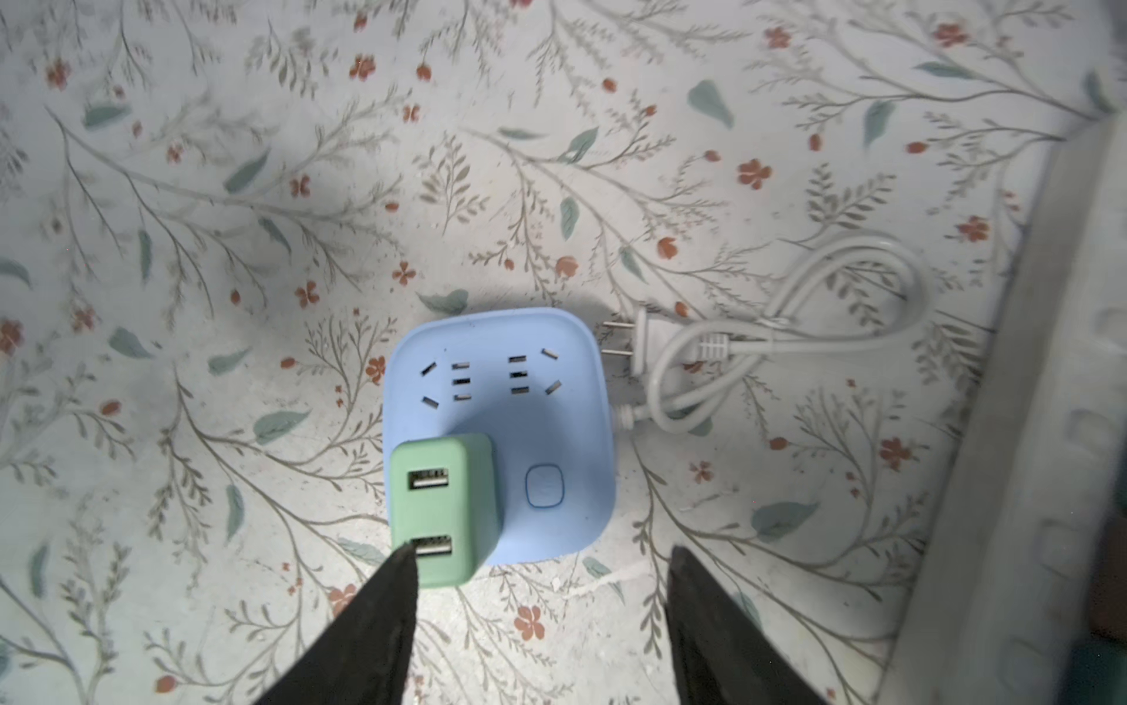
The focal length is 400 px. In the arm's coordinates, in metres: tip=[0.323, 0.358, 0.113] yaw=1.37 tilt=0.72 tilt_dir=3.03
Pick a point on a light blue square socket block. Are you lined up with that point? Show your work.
Light blue square socket block: pixel (549, 432)
Going straight down, the gripper lands at: (551, 520)
Gap right in the picture ≈ -0.001 m
Gap up in the picture ≈ 0.033 m
Picture right, in the arm's axes = (cos(yaw), sin(yaw)) = (cos(1.37), sin(1.37)) = (0.199, 0.980)
Picture up, in the arm's axes = (-sin(yaw), cos(yaw)) = (-0.980, 0.199)
Move = gap right × picture right + gap up × picture up = -0.001 × (0.199, 0.980) + 0.033 × (-0.980, 0.199) = (-0.033, 0.006) m
Goal = tip + move = (0.323, 0.358) + (-0.033, 0.006) = (0.290, 0.364) m
Length of the move = √((-0.033)² + 0.006²) = 0.034 m
Lined up (within 0.02 m)? 0.034 ≥ 0.02, so no
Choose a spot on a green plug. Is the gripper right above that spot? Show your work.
Green plug: pixel (444, 512)
Going straight down, the gripper lands at: (551, 520)
Gap right in the picture ≈ -0.030 m
Gap up in the picture ≈ 0.009 m
Picture right, in the arm's axes = (cos(yaw), sin(yaw)) = (cos(1.37), sin(1.37)) = (0.199, 0.980)
Picture up, in the arm's axes = (-sin(yaw), cos(yaw)) = (-0.980, 0.199)
Move = gap right × picture right + gap up × picture up = -0.030 × (0.199, 0.980) + 0.009 × (-0.980, 0.199) = (-0.015, -0.028) m
Goal = tip + move = (0.323, 0.358) + (-0.015, -0.028) = (0.308, 0.330) m
Length of the move = √((-0.015)² + (-0.028)²) = 0.032 m
Lined up (within 0.02 m)? 0.032 ≥ 0.02, so no
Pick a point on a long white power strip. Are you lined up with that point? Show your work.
Long white power strip: pixel (992, 630)
Going straight down, the gripper lands at: (551, 520)
Gap right in the picture ≈ 0.156 m
Gap up in the picture ≈ -0.033 m
Picture right, in the arm's axes = (cos(yaw), sin(yaw)) = (cos(1.37), sin(1.37)) = (0.199, 0.980)
Picture up, in the arm's axes = (-sin(yaw), cos(yaw)) = (-0.980, 0.199)
Move = gap right × picture right + gap up × picture up = 0.156 × (0.199, 0.980) + (-0.033) × (-0.980, 0.199) = (0.063, 0.146) m
Goal = tip + move = (0.323, 0.358) + (0.063, 0.146) = (0.386, 0.504) m
Length of the move = √(0.063² + 0.146²) = 0.159 m
Lined up (within 0.02 m)? 0.159 ≥ 0.02, so no
